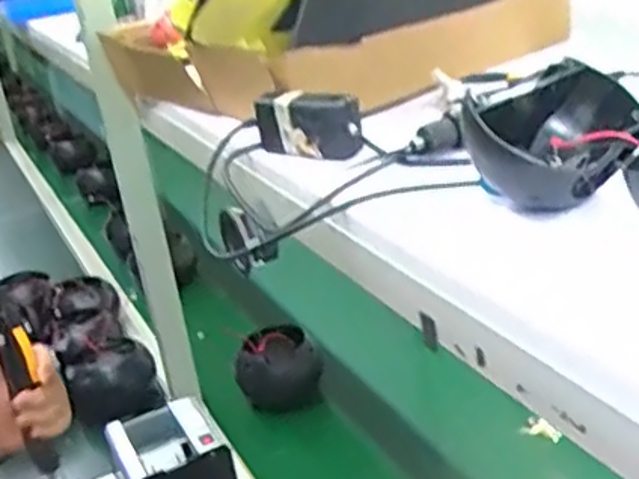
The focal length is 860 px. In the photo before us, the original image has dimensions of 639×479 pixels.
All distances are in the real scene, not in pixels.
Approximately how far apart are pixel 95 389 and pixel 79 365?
5.2 centimetres

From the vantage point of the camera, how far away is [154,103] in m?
1.044

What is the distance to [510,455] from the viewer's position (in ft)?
4.131

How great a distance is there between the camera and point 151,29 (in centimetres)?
107.2

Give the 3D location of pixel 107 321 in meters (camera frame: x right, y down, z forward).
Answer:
(-0.360, 0.140, 1.484)

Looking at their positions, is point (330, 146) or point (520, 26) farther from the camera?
point (520, 26)

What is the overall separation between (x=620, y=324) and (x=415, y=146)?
253 mm

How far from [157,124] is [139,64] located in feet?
0.315

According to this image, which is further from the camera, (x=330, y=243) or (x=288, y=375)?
(x=288, y=375)

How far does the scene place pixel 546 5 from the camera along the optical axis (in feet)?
3.009

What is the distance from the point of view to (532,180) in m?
0.589

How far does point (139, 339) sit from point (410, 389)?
0.495 metres

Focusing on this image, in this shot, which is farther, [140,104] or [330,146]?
[140,104]

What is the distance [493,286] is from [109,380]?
29.97 inches

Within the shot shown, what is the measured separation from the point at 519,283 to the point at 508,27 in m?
0.295

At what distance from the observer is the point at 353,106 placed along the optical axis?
71.2cm

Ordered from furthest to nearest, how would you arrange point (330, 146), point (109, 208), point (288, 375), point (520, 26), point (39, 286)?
point (109, 208) > point (39, 286) > point (288, 375) > point (520, 26) > point (330, 146)

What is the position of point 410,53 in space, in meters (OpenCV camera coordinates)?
(0.086, -0.174, 0.801)

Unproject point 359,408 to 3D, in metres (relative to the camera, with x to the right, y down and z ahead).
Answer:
(0.060, 0.255, 1.293)

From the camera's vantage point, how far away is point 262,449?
1.315 m

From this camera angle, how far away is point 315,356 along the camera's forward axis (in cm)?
125.8

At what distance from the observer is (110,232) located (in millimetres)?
2091

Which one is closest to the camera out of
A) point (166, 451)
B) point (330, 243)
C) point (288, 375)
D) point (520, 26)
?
point (330, 243)
